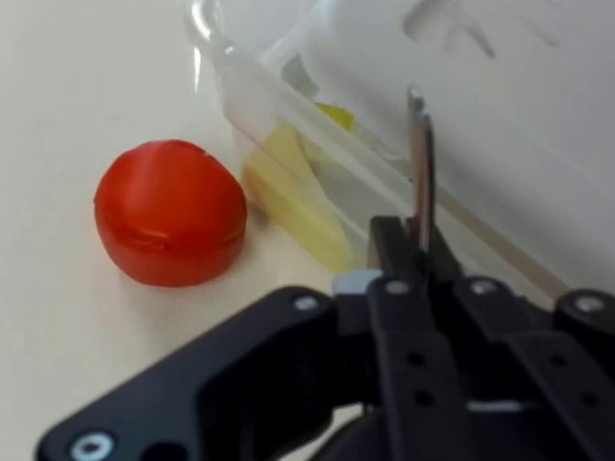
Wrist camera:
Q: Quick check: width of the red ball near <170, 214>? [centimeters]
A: Looks like 5.7cm.
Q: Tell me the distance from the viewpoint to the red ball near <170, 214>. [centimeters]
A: It's roughly 23.3cm from the lens.
